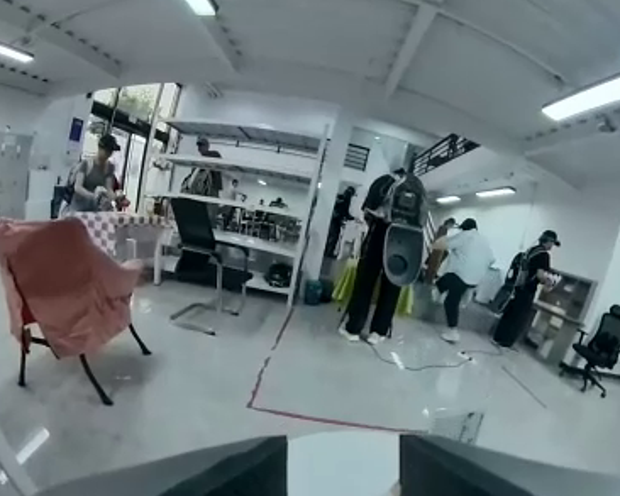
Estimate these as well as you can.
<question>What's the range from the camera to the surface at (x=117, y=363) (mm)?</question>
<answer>about 1210 mm</answer>
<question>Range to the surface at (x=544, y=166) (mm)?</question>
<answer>about 2689 mm</answer>
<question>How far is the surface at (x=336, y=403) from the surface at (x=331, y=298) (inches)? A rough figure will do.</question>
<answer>about 74 in</answer>
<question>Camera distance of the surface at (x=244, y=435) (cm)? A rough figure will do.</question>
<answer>about 91 cm</answer>
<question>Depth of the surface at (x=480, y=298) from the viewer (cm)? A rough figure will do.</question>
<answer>about 413 cm</answer>
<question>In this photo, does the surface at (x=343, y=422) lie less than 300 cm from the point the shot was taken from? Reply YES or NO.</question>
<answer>YES</answer>
